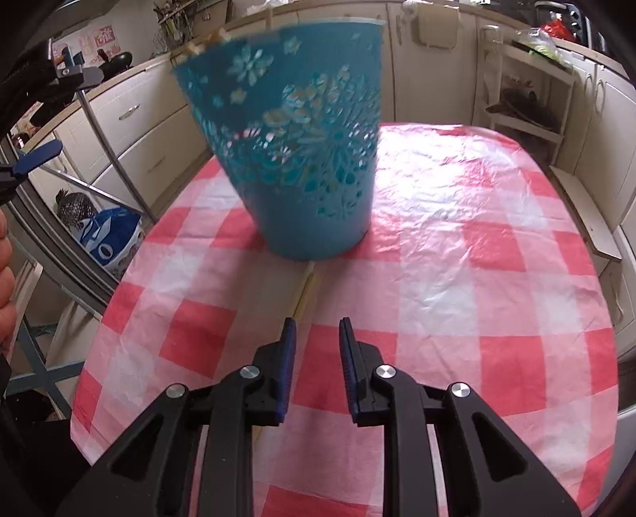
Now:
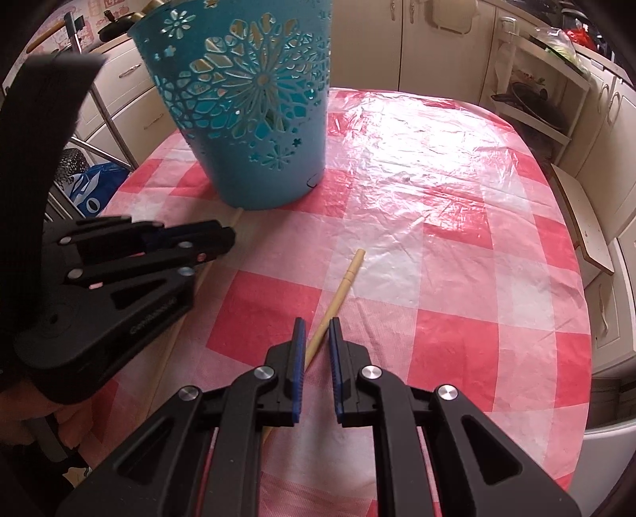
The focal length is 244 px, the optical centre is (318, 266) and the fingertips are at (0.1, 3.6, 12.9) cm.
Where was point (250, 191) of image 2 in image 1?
[309, 243]
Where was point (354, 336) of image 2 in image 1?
[433, 369]
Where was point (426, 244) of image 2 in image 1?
[475, 277]
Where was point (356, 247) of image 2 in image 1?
[419, 289]
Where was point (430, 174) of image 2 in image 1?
[464, 208]
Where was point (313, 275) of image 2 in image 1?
[386, 320]
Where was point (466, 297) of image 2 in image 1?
[513, 318]
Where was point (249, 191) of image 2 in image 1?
[308, 242]
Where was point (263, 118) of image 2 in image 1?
[334, 174]
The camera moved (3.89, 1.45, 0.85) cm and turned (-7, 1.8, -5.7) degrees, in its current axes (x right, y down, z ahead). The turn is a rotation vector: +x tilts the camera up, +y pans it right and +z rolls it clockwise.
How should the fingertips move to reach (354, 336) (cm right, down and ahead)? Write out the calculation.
Match in image 1: (433, 369)
Lens distortion: too large to triangulate
Depth by eye: about 12.2 cm
Right of the camera = (x - centre x) * depth / focal length = (354 - 318) * 12.2 / 244 = 1.8 cm
Down from the camera = (y - centre y) * depth / focal length = (336 - 266) * 12.2 / 244 = 3.5 cm
From the fingertips = (right, down, depth) - fingertips = (1.8, 3.5, 12.2) - (0.1, 3.6, 12.9) = (1.7, -0.1, -0.7) cm
Between the fingers? yes
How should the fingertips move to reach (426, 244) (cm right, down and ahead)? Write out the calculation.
Match in image 1: (475, 277)
Lens distortion: too large to triangulate
Depth by eye: about 14.6 cm
Right of the camera: about 7.0 cm
Down from the camera: about -1.4 cm
From the fingertips = (right, down, depth) - fingertips = (7.0, -1.4, 14.6) - (0.1, 3.6, 12.9) = (6.9, -5.0, 1.7) cm
Between the fingers? no
